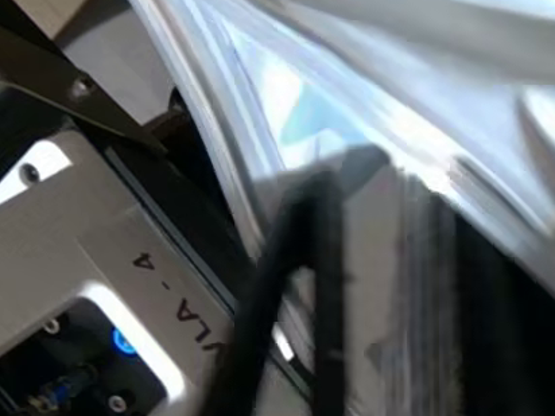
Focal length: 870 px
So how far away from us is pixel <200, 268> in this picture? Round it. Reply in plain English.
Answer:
Along the camera's viewing axis, pixel <200, 268> is 16 inches out.
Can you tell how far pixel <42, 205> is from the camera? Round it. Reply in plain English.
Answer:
In camera coordinates, pixel <42, 205> has a depth of 15 inches.
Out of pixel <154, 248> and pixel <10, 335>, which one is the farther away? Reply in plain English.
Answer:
Of pixel <154, 248> and pixel <10, 335>, the one farther from the camera is pixel <154, 248>.
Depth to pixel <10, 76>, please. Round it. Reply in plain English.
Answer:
Relative to the camera, pixel <10, 76> sits at a depth of 16 inches.
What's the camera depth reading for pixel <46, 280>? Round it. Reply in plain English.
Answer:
The distance from the camera to pixel <46, 280> is 14 inches.
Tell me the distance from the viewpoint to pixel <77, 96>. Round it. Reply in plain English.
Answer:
The distance from the camera to pixel <77, 96> is 17 inches.
